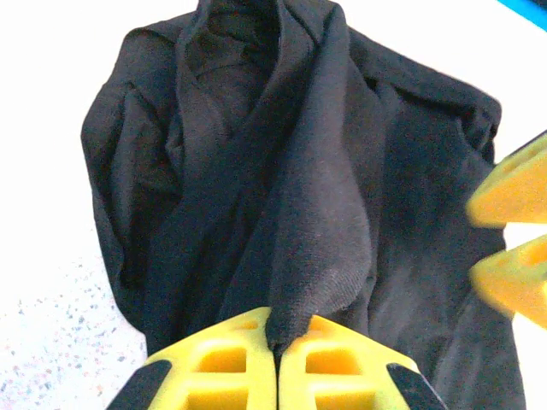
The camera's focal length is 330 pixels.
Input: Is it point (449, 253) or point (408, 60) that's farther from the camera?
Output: point (408, 60)
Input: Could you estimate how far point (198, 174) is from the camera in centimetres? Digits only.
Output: 22.0
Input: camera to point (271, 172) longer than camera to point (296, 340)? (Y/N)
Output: Y
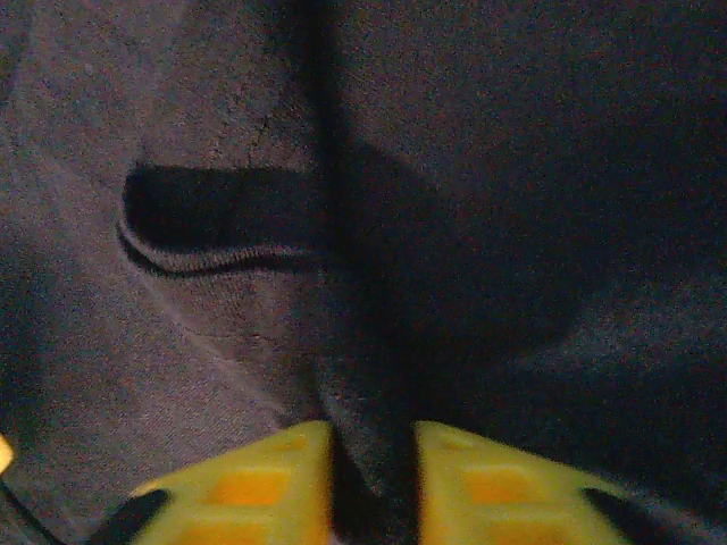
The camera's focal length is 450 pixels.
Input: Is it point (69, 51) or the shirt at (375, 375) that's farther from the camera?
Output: point (69, 51)
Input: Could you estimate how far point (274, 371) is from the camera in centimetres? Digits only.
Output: 9.9
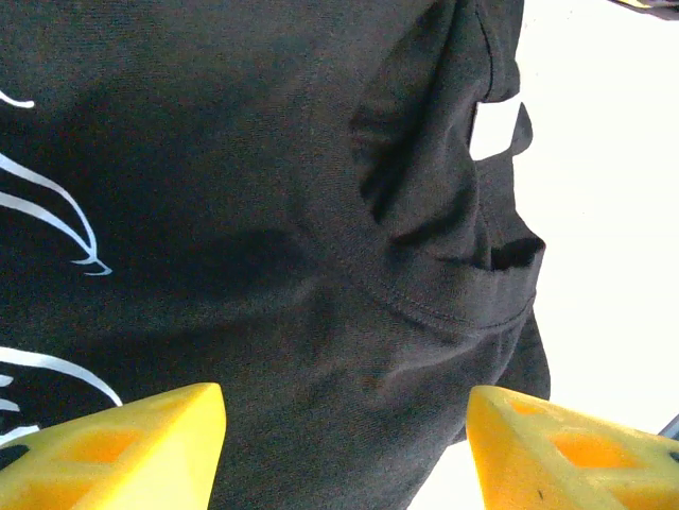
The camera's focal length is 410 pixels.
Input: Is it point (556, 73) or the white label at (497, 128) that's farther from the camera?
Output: point (556, 73)
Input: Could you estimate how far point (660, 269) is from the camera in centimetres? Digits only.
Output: 34.4
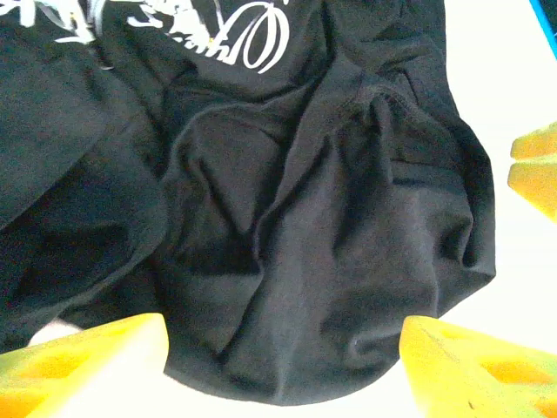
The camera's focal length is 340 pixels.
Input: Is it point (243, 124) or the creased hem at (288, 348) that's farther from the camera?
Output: point (243, 124)
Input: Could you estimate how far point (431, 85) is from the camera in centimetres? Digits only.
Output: 23.7
